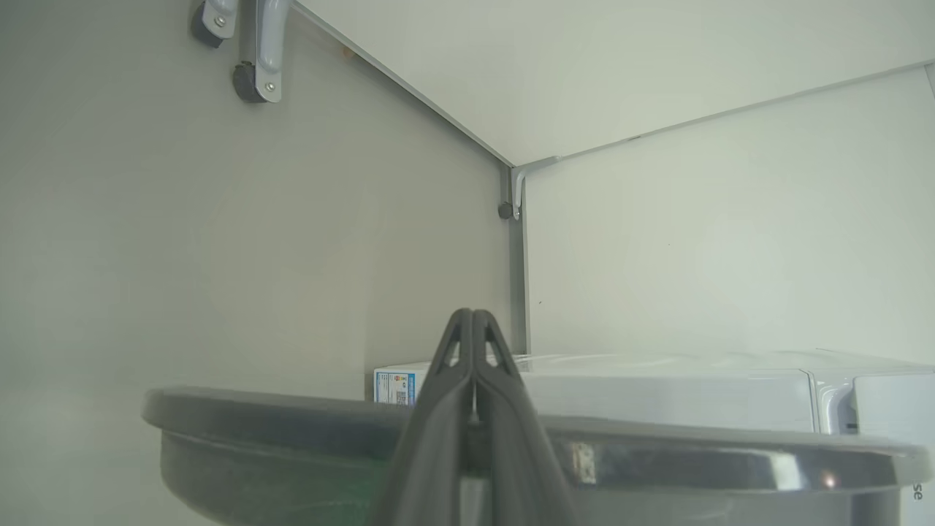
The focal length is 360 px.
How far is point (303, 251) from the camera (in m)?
0.591
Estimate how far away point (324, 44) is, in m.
0.667
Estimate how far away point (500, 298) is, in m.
1.076
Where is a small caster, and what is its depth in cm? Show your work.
Position in the image: (245, 70)
Endpoints: (240, 64), (253, 102)
Span in the image = √((253 − 240)² + (102 − 64)²) = 40 px
Real span ≈ 5.7 cm
Distance from the camera = focal length × real span / span in the image = 360 × 5.7 / 40 = 51.3 cm
